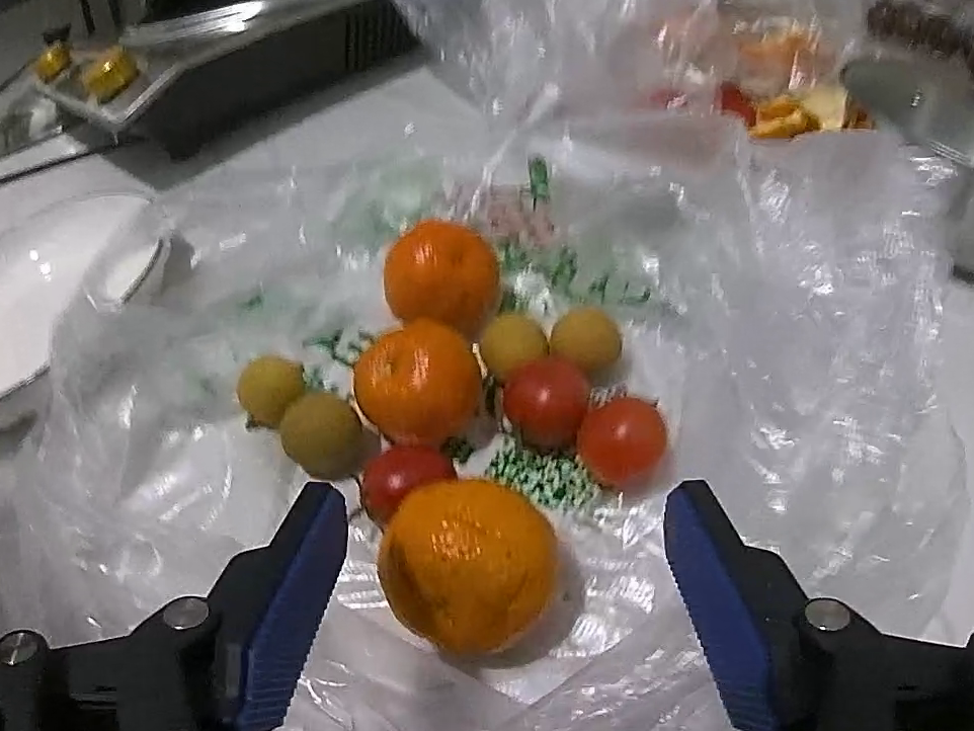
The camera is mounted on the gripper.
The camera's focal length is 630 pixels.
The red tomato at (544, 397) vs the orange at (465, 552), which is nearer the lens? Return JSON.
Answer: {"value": "orange"}
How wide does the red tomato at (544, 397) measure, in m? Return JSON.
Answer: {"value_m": 0.027}
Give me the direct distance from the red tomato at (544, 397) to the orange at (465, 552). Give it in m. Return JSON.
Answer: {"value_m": 0.068}
